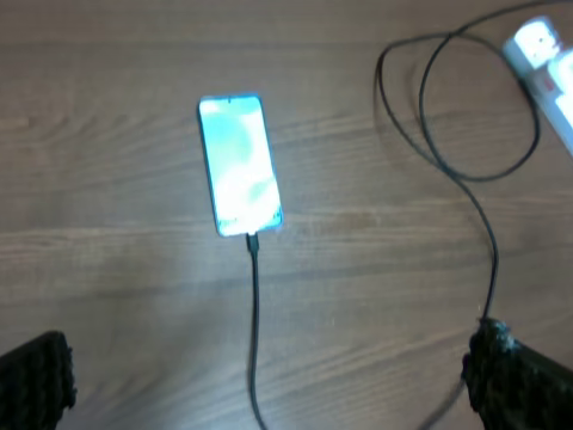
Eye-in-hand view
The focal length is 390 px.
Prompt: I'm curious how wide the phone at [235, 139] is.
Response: Roughly 75 mm.

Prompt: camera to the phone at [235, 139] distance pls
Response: Its depth is about 448 mm.

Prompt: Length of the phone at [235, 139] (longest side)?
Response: Around 163 mm, longest side.

